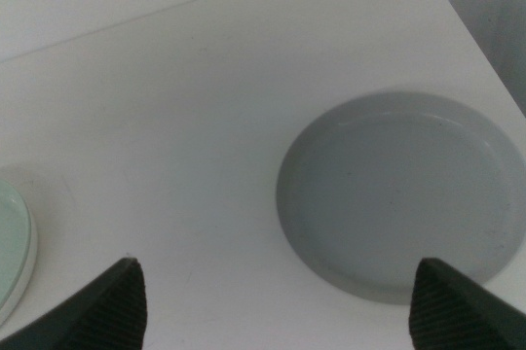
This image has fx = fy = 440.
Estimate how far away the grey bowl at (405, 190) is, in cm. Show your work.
Actual span ≈ 18.7 cm
Edge pixels: (283, 230), (522, 160)
Span in the image = √((522 − 283)² + (230 − 160)²) = 249 px
Depth = focal length × actual span / span in the image = 440 × 18.7 / 249 = 33.0 cm
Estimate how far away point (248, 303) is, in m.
0.336
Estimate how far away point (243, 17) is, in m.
0.520
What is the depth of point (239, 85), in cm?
46.2
